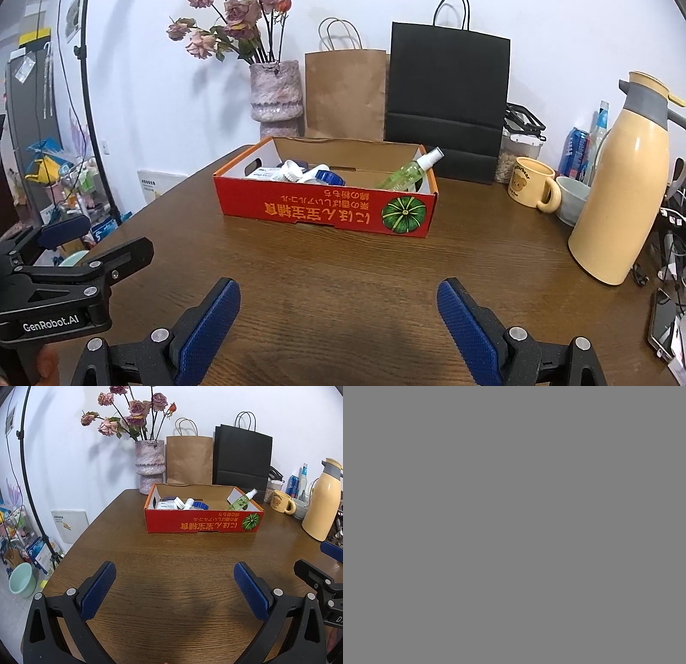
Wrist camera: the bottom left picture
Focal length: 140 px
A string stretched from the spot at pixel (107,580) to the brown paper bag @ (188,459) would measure 0.564 m.
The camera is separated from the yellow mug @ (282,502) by 0.458 m.
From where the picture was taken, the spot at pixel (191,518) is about 0.332 m away.
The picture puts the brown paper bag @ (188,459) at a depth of 0.540 m.
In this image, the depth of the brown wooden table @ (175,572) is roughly 0.256 m.
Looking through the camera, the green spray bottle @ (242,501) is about 0.396 m away.
